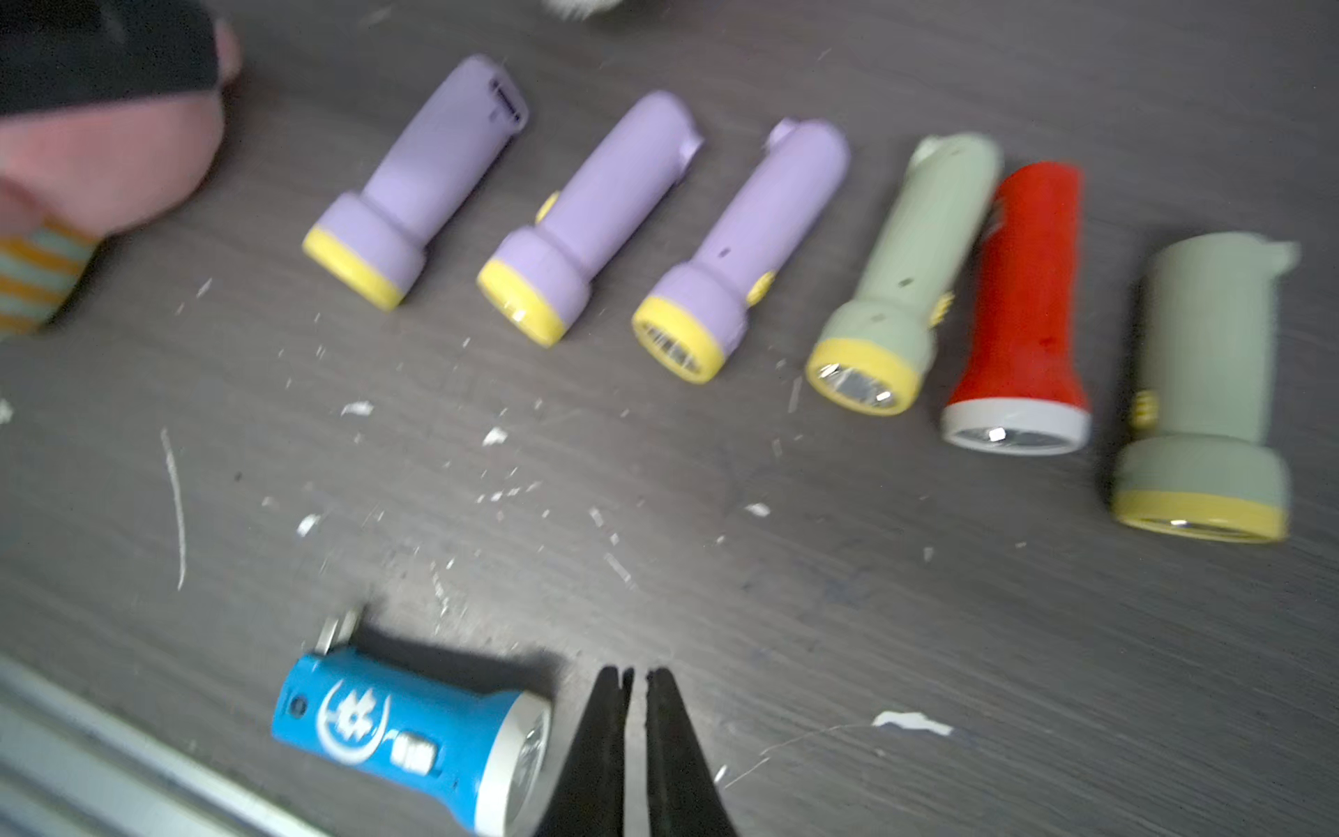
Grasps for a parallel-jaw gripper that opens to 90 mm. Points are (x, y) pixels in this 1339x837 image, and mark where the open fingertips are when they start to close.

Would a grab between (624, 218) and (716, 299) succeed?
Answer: No

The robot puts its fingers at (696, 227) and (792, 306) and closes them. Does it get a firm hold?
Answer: Yes

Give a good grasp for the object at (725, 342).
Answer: [[698, 229], [790, 300]]

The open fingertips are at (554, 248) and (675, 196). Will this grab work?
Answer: No

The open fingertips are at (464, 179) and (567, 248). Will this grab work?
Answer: No

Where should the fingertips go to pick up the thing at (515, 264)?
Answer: [[546, 187], [668, 266]]

